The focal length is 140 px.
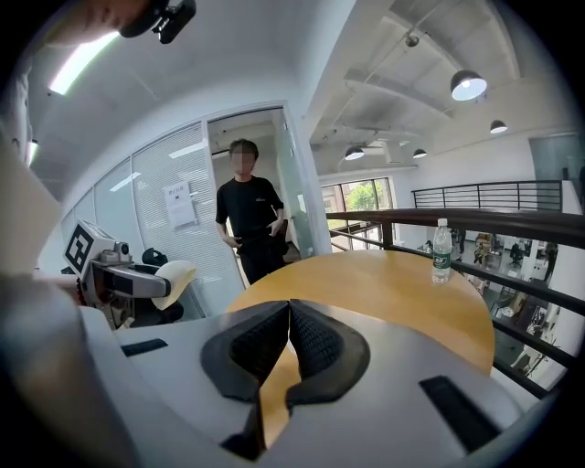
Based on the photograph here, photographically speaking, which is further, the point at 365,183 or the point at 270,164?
the point at 365,183

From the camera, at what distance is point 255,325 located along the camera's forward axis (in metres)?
0.067

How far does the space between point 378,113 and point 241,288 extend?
5262 mm

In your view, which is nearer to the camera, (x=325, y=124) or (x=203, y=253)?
(x=203, y=253)

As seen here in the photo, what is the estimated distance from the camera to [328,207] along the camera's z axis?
4.959 m

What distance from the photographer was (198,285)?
4.259 ft

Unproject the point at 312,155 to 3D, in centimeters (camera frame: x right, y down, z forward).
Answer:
(22.1, -81.6, 137.9)

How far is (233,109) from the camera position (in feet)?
3.818

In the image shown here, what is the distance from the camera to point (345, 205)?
513.7 cm

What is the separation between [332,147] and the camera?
410.1 centimetres

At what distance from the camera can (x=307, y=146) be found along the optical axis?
1.361 metres

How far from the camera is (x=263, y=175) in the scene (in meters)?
3.799

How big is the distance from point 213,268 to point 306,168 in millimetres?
1445

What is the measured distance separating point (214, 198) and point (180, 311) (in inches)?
47.73

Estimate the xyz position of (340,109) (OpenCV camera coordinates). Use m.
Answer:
(1.149, -2.875, 2.524)

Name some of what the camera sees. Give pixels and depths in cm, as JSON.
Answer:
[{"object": "pale block", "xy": [175, 276], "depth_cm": 14.2}]

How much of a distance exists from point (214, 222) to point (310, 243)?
3.607ft

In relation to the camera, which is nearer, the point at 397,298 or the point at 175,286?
the point at 175,286
